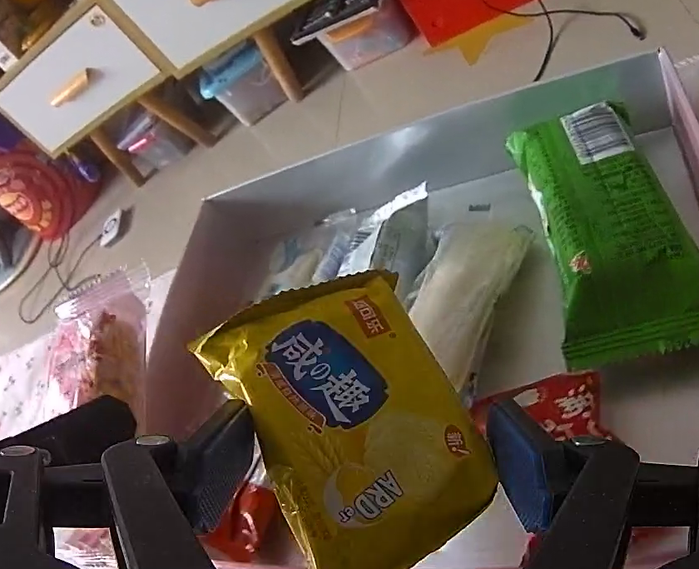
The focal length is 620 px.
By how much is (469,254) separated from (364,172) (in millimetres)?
89

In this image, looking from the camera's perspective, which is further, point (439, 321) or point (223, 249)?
point (223, 249)

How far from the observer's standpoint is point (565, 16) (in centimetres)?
85.3

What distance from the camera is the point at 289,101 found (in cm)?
117.2

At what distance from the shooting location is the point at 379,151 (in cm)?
29.4

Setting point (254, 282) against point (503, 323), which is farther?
point (254, 282)

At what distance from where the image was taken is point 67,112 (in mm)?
1146

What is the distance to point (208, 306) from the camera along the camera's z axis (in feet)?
1.056

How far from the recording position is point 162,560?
64 millimetres

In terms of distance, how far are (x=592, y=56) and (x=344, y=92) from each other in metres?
0.462

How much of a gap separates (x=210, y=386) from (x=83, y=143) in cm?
122.0

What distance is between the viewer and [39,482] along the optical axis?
0.255ft

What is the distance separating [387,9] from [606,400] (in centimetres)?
93.0

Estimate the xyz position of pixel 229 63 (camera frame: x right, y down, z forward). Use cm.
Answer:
(-23.1, -41.7, 111.7)

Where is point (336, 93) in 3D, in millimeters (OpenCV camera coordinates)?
(-25, -345, 1093)

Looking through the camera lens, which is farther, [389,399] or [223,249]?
[223,249]

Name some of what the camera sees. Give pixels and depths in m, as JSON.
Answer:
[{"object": "yellow biscuit bag", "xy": [361, 421], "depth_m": 0.134}]

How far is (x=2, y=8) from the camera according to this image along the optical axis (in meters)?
1.051
